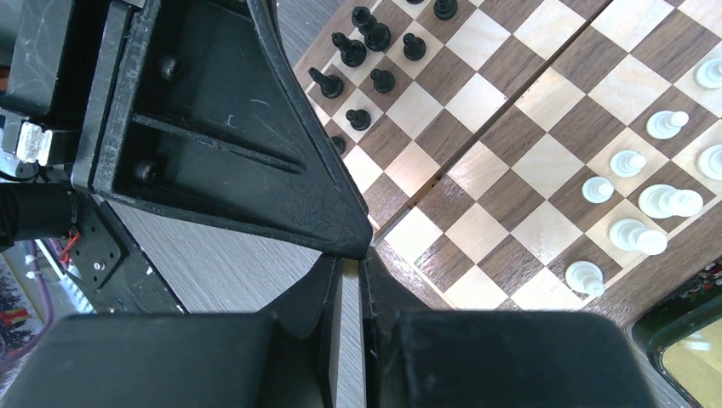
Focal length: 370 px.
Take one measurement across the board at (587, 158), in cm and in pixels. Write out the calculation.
Real size ≈ 13.8 cm
Edge pixels: (522, 95), (694, 263)
Size in pixels = √((694 − 522)² + (263 − 95)²) = 240 px
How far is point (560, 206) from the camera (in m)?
0.23
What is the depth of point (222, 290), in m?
0.36
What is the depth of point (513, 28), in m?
0.23
